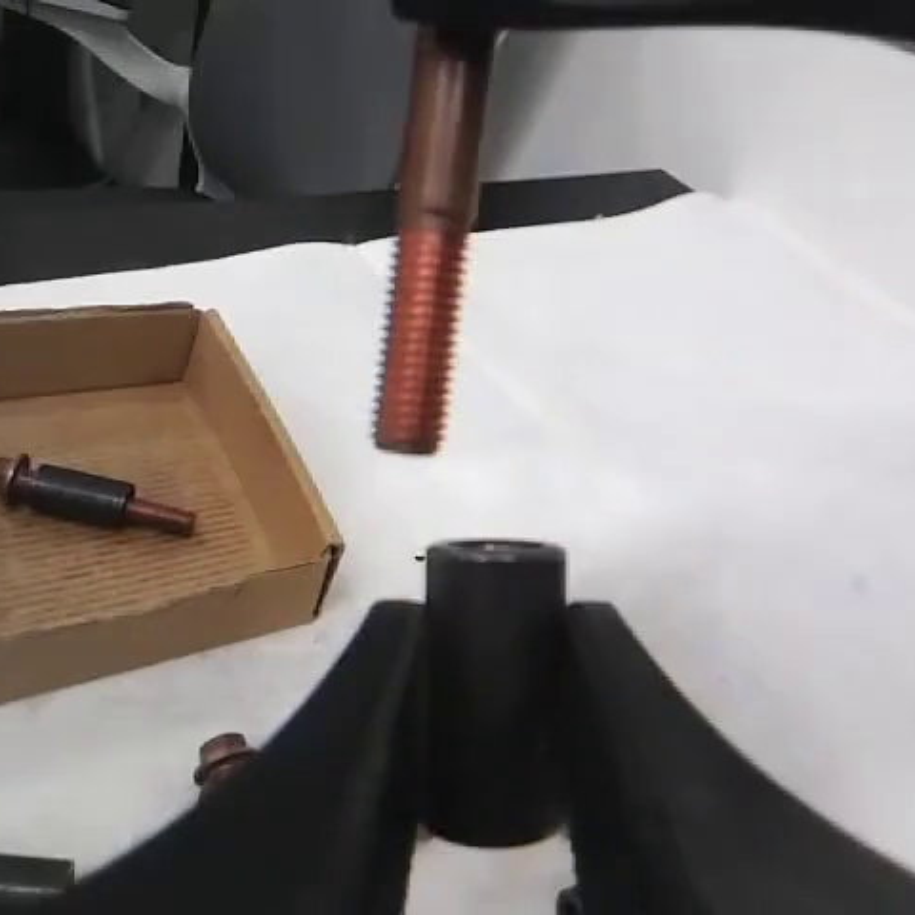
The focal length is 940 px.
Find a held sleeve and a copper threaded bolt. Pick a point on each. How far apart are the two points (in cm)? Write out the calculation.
Held sleeve: at (496, 725), depth: about 10.8 cm
Copper threaded bolt: at (426, 250), depth: about 10.7 cm
Difference across the image: about 5.5 cm
Depth difference = 10.8 - 10.7 = 0.1 cm
Total distance = sqrt(difference across the image^2 + depth difference^2) = sqrt(5.5^2 + 0.1^2) = 5.5 cm
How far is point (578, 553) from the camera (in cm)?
42.3
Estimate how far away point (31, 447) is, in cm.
38.6
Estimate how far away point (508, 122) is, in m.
1.008
